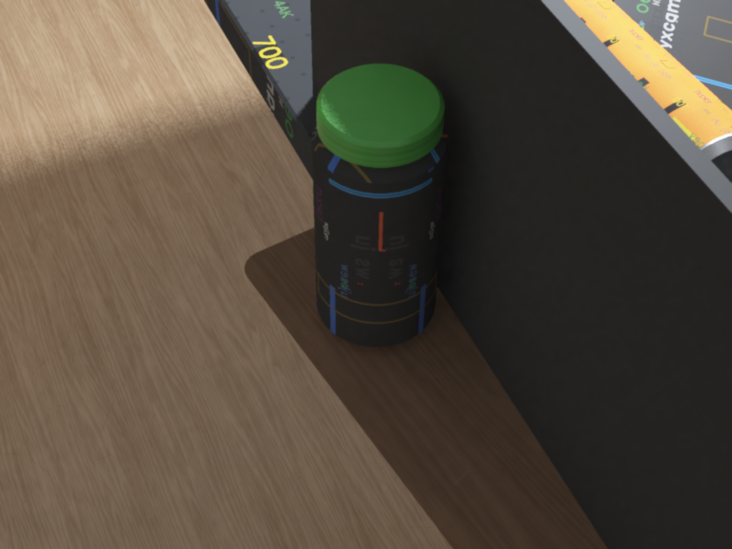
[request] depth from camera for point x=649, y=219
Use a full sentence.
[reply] From the lens, point x=649, y=219 is about 0.45 m away.
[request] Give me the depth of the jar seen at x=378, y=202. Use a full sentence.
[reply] Relative to the camera, the jar seen at x=378, y=202 sits at a depth of 0.56 m.
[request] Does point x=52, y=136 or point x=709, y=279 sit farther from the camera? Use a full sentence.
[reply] Measured from the camera, the farther of point x=52, y=136 and point x=709, y=279 is point x=52, y=136.
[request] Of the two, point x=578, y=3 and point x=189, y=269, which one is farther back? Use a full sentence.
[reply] Of point x=578, y=3 and point x=189, y=269, the one farther from the camera is point x=189, y=269.
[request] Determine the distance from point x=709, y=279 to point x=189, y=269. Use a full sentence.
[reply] The 3D distance between point x=709, y=279 and point x=189, y=269 comes to 1.50 m.
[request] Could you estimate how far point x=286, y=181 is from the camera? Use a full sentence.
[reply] The distance between the lens and point x=286, y=181 is 2.00 m.
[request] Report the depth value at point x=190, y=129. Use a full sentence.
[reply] Point x=190, y=129 lies at roughly 2.08 m from the camera.
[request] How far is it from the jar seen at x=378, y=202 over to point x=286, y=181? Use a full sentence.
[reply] The segment joining the jar seen at x=378, y=202 and point x=286, y=181 has a length of 1.45 m.
